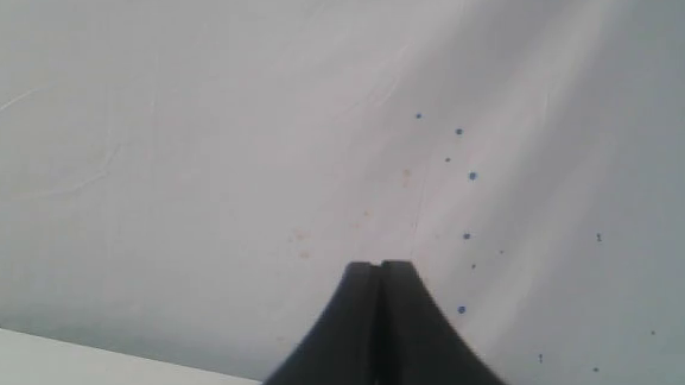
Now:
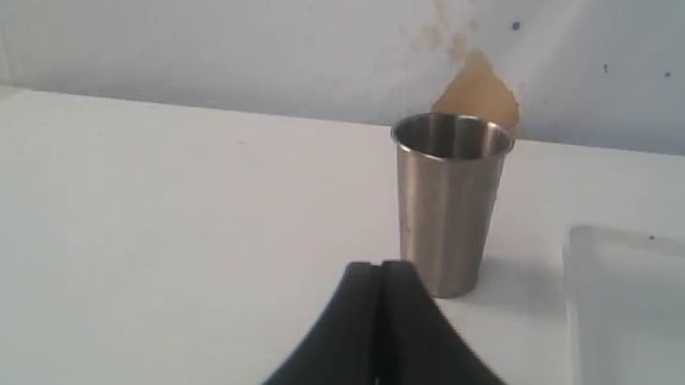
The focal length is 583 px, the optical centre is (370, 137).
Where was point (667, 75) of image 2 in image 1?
[595, 370]
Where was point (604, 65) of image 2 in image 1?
[541, 355]
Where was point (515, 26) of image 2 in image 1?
[461, 310]
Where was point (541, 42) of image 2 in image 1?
[485, 326]
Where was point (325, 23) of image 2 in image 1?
[292, 287]
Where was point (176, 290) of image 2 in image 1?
out of view
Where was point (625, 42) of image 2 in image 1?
[557, 335]
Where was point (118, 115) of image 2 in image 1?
[81, 364]
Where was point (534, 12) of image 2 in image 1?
[478, 299]
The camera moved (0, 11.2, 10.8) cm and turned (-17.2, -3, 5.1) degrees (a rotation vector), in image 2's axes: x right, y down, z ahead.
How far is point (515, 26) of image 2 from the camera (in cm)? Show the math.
Match in image 1: (461, 310)
Lens distortion: small
Corrected for the turn = (461, 310) rotated by (17.2, 3, -5.1) degrees = (495, 121)
Parallax in y = 121 − 26 = 95 px
Pixels from centre = 121 − 137 = -16 px
Depth = (focal length × move down − pixels from centre × move ahead) ÷ parallax = (583 × 11.2 − (-16) × 10.8) ÷ 95 = (6529.6 − (-172.8)) ÷ 95 = 6702.4 ÷ 95 = 70.6 cm
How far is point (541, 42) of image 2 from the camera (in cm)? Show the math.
Match in image 1: (485, 326)
Lens distortion: small
Corrected for the turn = (485, 326) rotated by (17.2, 3, -5.1) degrees = (519, 134)
Parallax in y = 134 − 42 = 92 px
Pixels from centre = 134 − 137 = -3 px
Depth = (focal length × move down − pixels from centre × move ahead) ÷ parallax = (583 × 11.2 − (-3) × 10.8) ÷ 92 = (6529.6 − (-32.4)) ÷ 92 = 6562 ÷ 92 = 71.3 cm
